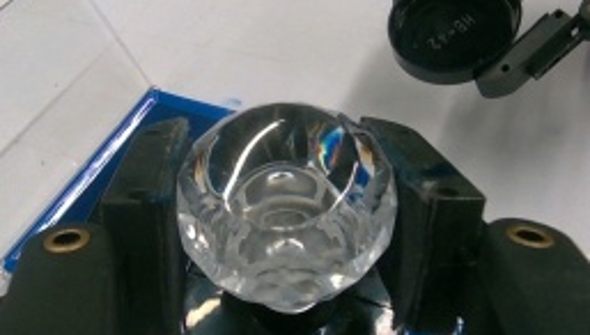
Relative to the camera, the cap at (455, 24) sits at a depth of 8.9 in.
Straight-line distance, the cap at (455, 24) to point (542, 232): 6.5 in.
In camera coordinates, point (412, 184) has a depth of 3.4 in.
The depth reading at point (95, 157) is 10.3 in.
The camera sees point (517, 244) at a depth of 3.0 in.
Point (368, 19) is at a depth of 14.0 in.
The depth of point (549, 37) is 8.1 in.
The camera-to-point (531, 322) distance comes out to 2.5 in.
